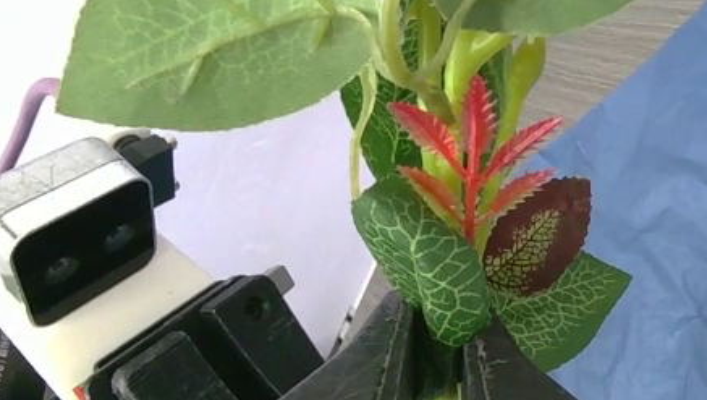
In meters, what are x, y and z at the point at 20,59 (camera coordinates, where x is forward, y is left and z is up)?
(0.668, 0.290, 0.123)

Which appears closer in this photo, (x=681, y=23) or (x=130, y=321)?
(x=130, y=321)

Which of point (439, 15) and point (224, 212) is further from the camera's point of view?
point (224, 212)

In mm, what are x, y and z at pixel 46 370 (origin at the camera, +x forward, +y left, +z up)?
(213, 88, -49)

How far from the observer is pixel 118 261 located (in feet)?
0.73

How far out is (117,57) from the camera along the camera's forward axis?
0.12 m

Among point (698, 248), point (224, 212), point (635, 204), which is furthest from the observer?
point (224, 212)

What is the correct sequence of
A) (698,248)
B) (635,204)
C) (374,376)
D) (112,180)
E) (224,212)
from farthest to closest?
1. (224,212)
2. (635,204)
3. (698,248)
4. (112,180)
5. (374,376)

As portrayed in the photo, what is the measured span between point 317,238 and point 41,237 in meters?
0.64

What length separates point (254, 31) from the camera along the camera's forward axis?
11.5 centimetres

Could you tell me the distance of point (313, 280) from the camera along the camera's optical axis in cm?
84.7

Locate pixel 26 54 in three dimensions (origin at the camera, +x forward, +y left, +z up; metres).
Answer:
(0.669, 0.285, 0.128)

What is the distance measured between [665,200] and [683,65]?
108mm

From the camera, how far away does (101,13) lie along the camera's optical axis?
4.51 inches

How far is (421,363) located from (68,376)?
0.13 meters

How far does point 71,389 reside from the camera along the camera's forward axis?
208 mm

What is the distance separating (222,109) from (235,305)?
0.11 meters

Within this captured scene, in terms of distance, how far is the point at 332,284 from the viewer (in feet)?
2.81

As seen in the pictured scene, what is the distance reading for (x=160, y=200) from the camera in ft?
0.76

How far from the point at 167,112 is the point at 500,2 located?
2.17 inches

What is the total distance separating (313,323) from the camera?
862 millimetres

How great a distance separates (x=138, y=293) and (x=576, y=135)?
1.409 feet
